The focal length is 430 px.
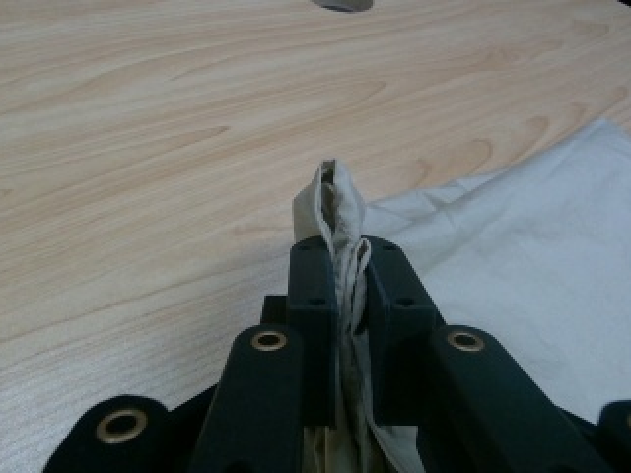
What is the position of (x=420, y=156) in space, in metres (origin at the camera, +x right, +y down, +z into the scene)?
(0.050, -0.038, 0.206)

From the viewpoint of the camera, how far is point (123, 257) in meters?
0.15

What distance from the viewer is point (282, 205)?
0.17 metres

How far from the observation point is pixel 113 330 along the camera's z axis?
0.13 meters

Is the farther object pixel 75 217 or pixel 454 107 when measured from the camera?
pixel 454 107

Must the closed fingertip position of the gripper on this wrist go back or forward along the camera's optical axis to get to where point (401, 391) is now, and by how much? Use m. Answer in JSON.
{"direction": "back", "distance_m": 0.041}

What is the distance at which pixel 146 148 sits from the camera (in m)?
0.18

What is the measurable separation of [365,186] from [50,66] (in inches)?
6.69

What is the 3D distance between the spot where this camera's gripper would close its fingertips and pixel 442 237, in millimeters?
67

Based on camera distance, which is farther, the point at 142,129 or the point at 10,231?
the point at 142,129

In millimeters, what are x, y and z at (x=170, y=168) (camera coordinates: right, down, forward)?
(-61, -28, 177)

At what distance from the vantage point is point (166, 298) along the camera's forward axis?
14.0 cm

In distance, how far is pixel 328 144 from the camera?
201 millimetres

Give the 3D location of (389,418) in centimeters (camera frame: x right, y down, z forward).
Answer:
(1.2, 3.1, 7.3)

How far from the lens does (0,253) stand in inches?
5.52

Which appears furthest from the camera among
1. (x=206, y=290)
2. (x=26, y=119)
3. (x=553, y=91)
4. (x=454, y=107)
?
(x=553, y=91)

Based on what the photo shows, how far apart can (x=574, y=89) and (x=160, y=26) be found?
0.837 ft

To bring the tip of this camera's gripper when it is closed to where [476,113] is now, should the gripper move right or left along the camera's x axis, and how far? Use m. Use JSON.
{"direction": "right", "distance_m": 0.083}

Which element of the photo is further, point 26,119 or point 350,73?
point 350,73

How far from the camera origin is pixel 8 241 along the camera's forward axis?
5.65 inches

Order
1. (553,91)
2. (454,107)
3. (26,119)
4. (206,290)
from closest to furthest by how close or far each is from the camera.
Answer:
1. (206,290)
2. (26,119)
3. (454,107)
4. (553,91)

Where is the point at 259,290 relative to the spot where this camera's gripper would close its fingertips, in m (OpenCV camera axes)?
(-0.024, 0.011, 0.033)

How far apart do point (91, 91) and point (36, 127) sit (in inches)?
1.30

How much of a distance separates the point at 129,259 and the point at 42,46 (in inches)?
6.02

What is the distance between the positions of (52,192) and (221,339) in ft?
0.30

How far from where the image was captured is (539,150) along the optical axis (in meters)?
0.22
